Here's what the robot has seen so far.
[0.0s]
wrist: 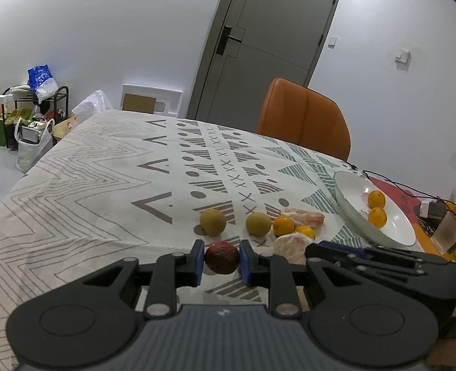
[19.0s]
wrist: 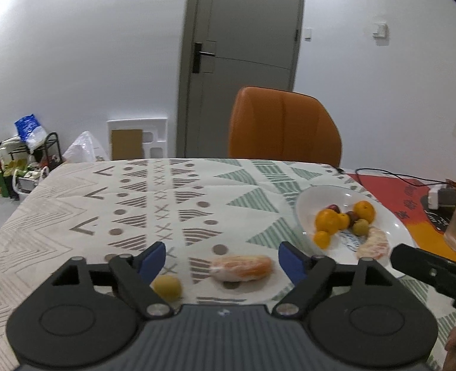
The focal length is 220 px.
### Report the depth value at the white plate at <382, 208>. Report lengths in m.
About 0.317 m

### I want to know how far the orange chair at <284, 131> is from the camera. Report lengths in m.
About 0.782 m

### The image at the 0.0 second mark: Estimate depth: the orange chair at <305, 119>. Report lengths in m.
About 0.826 m

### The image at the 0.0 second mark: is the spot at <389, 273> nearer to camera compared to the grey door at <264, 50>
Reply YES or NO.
YES

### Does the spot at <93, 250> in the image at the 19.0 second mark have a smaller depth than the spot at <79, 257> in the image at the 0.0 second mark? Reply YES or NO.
NO

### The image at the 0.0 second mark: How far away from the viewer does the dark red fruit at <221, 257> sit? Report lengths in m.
About 0.124 m

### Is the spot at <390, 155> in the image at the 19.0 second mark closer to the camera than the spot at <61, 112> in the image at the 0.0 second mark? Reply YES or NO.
YES

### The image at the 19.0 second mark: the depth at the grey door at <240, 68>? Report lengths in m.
About 1.470 m

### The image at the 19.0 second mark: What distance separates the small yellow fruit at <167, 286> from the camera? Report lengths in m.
About 0.184 m

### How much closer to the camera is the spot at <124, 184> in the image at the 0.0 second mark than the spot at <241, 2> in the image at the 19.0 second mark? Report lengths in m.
0.969 m

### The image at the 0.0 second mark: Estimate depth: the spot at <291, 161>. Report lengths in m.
About 0.448 m

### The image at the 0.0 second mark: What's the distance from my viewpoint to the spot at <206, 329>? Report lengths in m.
About 0.050 m

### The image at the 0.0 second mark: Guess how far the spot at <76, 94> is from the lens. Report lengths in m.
About 1.309 m

